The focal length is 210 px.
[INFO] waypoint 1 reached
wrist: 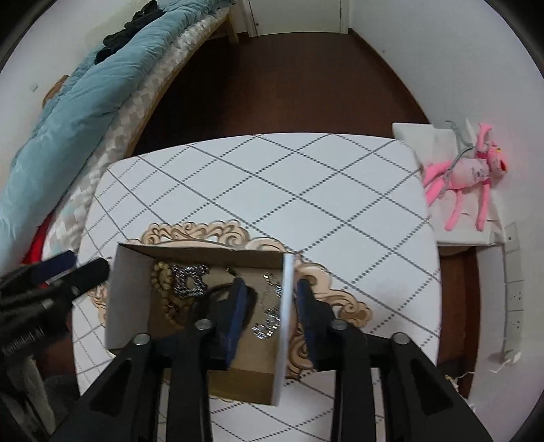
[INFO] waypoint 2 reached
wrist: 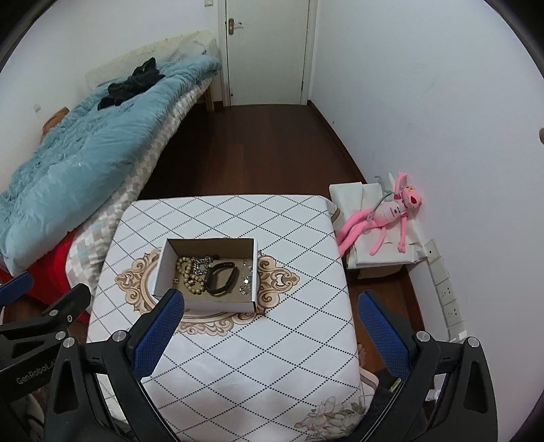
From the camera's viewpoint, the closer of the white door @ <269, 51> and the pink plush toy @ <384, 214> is the pink plush toy.
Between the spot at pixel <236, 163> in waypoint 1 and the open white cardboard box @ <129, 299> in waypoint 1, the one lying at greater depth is the spot at pixel <236, 163> in waypoint 1.
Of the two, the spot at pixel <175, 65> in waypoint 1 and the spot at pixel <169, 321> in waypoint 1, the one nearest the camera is the spot at pixel <169, 321> in waypoint 1.
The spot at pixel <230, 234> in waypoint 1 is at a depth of 235 millimetres.
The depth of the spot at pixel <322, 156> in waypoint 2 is 1415 millimetres.
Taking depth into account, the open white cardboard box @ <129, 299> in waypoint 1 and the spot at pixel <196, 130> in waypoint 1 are 959 millimetres apart.
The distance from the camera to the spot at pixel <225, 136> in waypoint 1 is 872 millimetres.
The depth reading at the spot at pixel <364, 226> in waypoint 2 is 778 millimetres.
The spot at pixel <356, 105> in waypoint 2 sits 1074 millimetres from the camera.
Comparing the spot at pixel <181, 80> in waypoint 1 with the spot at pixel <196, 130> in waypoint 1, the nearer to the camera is the spot at pixel <196, 130> in waypoint 1.
